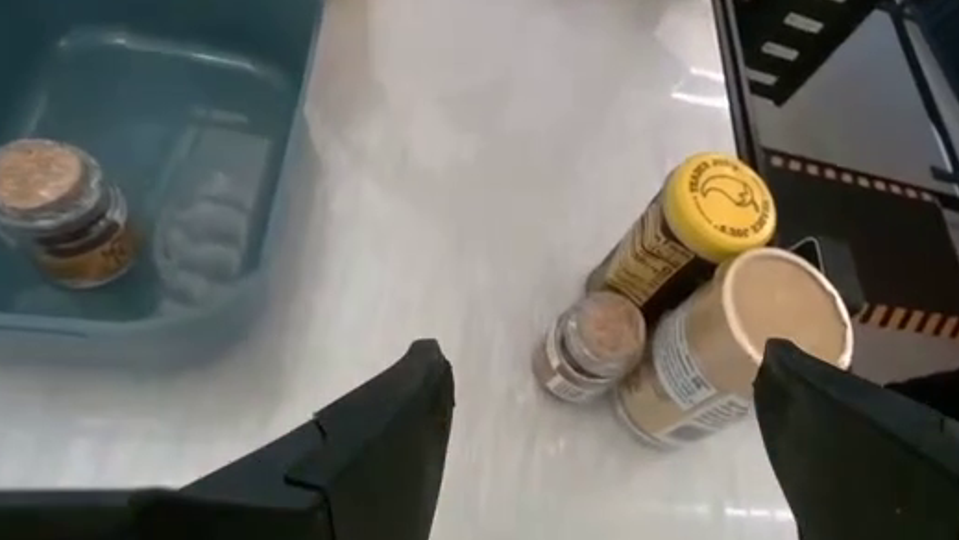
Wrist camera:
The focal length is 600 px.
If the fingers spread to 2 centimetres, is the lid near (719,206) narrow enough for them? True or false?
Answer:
False.
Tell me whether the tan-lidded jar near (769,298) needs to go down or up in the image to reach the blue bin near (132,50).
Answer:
up
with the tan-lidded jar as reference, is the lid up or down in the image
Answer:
up
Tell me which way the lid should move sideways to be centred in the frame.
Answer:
left
